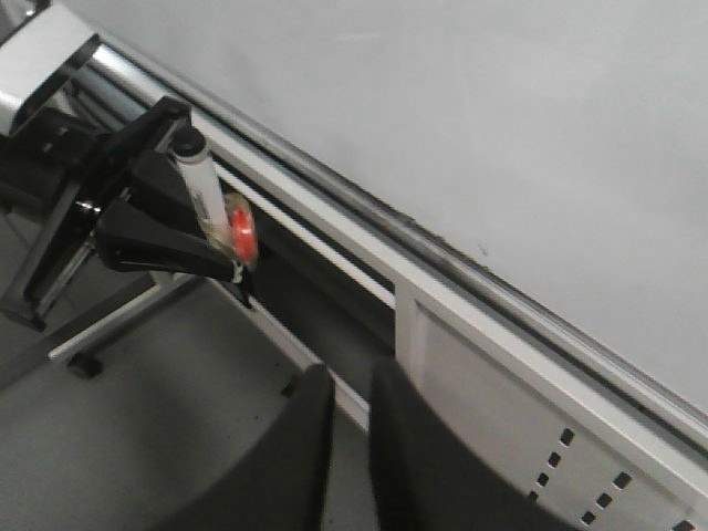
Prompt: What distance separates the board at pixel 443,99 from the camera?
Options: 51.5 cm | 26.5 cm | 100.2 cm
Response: 26.5 cm

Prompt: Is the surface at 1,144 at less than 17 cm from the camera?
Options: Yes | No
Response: No

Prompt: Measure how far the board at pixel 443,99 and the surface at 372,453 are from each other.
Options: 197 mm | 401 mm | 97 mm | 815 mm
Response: 197 mm

